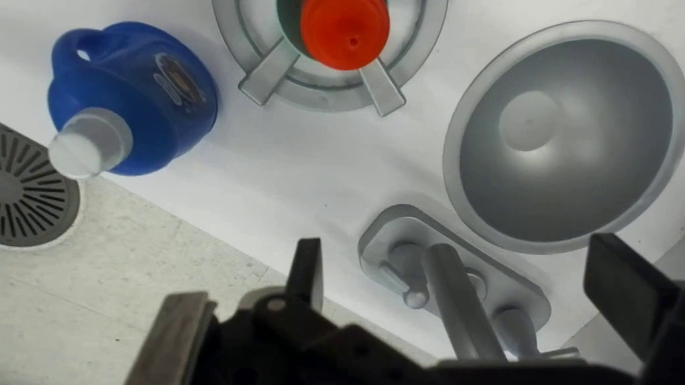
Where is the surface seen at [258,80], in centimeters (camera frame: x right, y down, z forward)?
(-5.1, -6.8, 30.5)

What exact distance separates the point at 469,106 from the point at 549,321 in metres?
0.200

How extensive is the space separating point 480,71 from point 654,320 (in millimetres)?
227

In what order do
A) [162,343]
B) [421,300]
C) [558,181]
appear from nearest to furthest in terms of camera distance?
[162,343] → [421,300] → [558,181]

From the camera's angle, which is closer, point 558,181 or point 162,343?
point 162,343

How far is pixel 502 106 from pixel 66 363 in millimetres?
1124

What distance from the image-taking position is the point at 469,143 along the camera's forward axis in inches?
13.14

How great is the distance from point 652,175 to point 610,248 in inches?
9.59

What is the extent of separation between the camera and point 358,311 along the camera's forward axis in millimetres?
393

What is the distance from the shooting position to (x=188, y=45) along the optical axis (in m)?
0.313

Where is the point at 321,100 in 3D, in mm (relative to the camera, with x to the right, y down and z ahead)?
(-13, -60, 322)

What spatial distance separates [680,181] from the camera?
34.6cm

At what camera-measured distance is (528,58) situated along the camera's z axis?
317 mm

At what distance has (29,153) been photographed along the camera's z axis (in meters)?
0.867

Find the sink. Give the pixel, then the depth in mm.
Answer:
(609,104), 330 mm

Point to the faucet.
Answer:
(459,298)

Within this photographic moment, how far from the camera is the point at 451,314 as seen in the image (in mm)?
273

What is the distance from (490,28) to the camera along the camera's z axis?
12.08 inches

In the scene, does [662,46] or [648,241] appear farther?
[648,241]

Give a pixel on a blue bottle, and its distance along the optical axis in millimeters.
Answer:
(136, 104), 238 millimeters

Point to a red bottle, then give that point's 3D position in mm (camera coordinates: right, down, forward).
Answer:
(345, 23), at (2, -75, 218)
